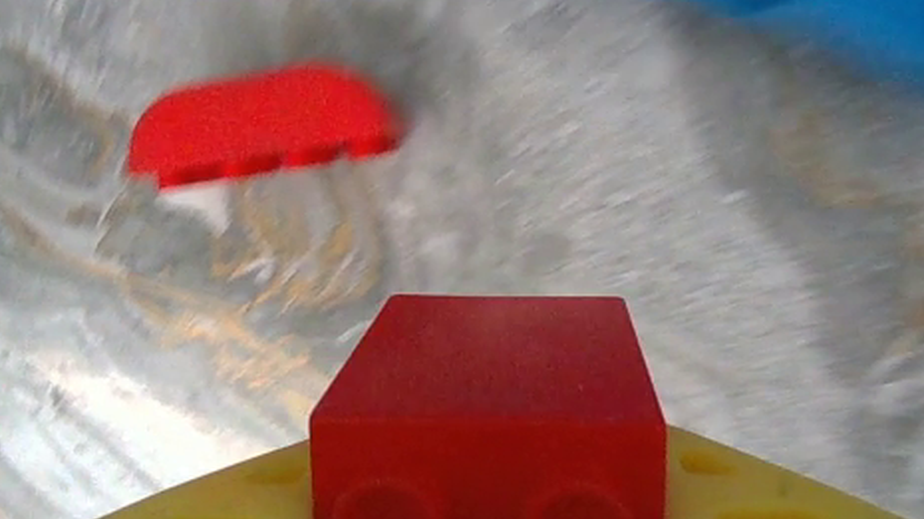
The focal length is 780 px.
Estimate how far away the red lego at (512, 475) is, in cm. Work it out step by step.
Actual size ≈ 3.0 cm
Edge pixels: (312, 475), (664, 475)
Apparent size = 664 - 312 = 352 px
Depth = focal length · actual size / apparent size = 780 · 3.0 / 352 = 6.6 cm
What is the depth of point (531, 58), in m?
0.20
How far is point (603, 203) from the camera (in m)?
0.21
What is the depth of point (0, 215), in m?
0.22
